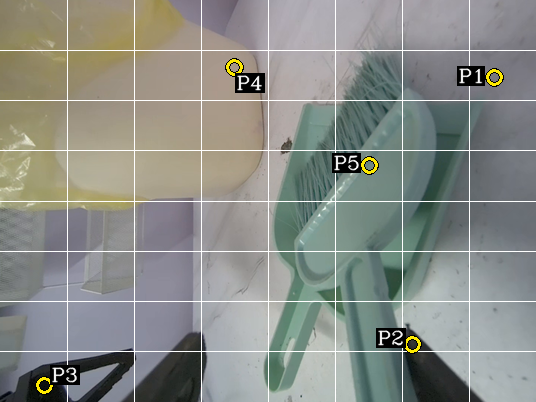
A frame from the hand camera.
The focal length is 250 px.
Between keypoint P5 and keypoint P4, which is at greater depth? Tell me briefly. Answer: The farther one is keypoint P4.
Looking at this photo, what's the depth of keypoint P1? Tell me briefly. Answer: Its depth is about 10.3 cm.
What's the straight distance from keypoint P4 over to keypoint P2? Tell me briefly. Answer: They're about 32.3 cm apart.
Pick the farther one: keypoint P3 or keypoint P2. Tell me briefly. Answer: Keypoint P3 is the farther one.
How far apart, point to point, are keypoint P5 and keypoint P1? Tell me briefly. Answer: Somewhere around 6.6 cm.
